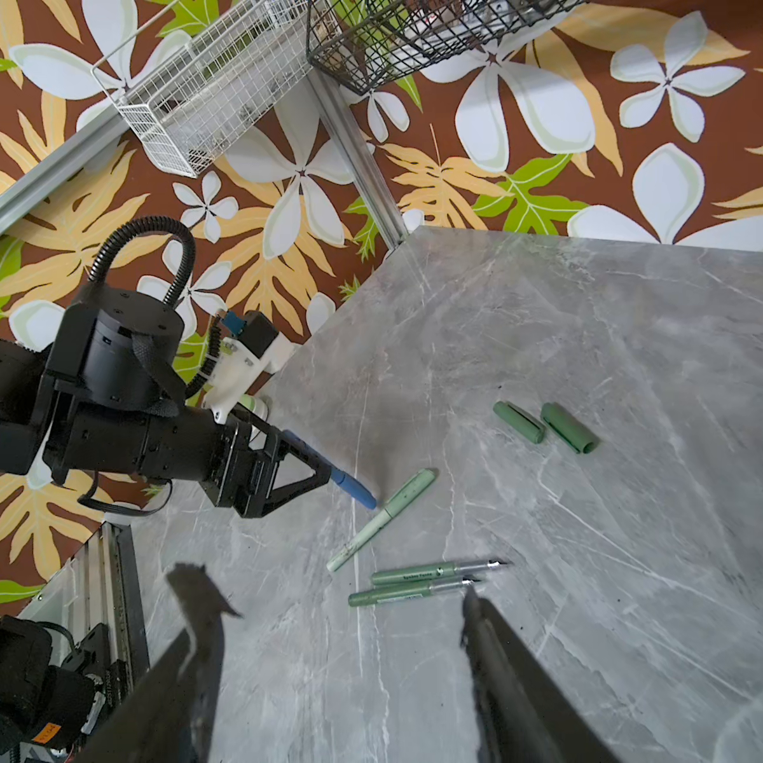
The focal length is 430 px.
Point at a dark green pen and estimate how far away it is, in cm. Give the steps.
Location: (440, 570)
Endpoints: (370, 580), (504, 561)
Size in the image = √((504 - 370)² + (580 - 561)²) = 135 px
Physical size ≈ 11.9 cm
Distance from the camera = focal length · physical size / size in the image = 430 · 11.9 / 135 = 37.9 cm
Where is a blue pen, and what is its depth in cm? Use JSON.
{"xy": [343, 478], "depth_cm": 42.2}
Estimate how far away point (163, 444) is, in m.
0.319
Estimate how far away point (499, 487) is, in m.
0.392
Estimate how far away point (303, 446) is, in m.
0.369
